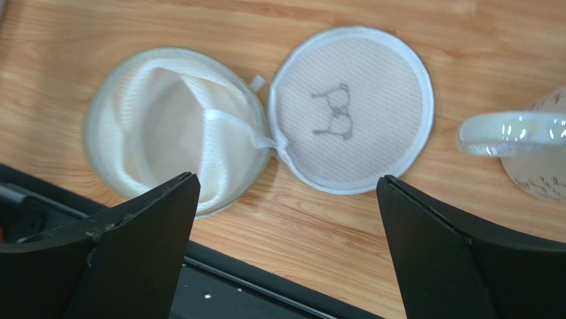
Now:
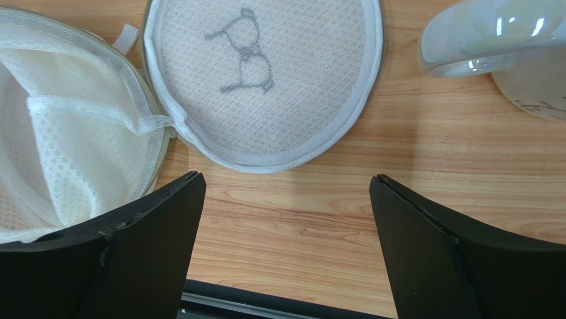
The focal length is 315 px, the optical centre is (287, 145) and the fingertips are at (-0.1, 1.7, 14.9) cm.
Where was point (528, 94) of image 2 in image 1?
[522, 175]
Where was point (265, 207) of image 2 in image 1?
[325, 220]
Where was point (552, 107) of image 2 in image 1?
[534, 184]
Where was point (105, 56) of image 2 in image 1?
[245, 93]
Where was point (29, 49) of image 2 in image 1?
[206, 79]
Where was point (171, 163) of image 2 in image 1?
[263, 174]
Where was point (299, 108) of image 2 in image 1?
[366, 155]
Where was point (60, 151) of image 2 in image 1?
[216, 146]
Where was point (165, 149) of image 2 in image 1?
[266, 162]
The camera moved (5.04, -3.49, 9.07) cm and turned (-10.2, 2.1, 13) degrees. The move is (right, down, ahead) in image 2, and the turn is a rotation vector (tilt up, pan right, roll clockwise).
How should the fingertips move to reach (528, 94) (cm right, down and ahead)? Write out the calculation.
Same point in image 1: (522, 175)
Lens distortion: small, but the shift is too small to rely on once the turn is undone
Depth by eye ≈ 14.1 cm
Right of the camera ≈ 11.0 cm
Down from the camera ≈ -2.3 cm
Offset = (right, down, depth) − fingertips = (11.0, -2.3, 14.1) − (-0.1, 1.7, 14.9) = (11.1, -4.0, -0.8) cm
Between the fingers? no
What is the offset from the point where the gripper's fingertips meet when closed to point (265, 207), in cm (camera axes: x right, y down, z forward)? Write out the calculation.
Same point in image 1: (325, 220)
Lens distortion: small
Corrected for the turn = (325, 220) rotated by (10.2, -2.1, -13) degrees = (322, 154)
Shift in x = 322 − 265 = 57 px
Pixels from centre = 322 − 287 = 35 px
Depth = (focal length × move right − pixels from centre × move ahead) ÷ shift = (315 × 5.04 − 35 × 9.07) ÷ 57 = (1587.6 − 317.45) ÷ 57 = 1270.15 ÷ 57 = 22.3 cm
Right of the camera = (x − centre x) × depth ÷ focal length = (265 − 287) × 22.3 ÷ 315 = -1.6 cm
Down from the camera = (y − centre y) × depth ÷ focal length = (207 − 145) × 22.3 ÷ 315 = 4.4 cm
Offset = (right, down, depth) − fingertips = (-1.6, 4.4, 22.3) − (-0.1, 1.7, 14.9) = (-1.5, 2.7, 7.4) cm
Between the fingers? no
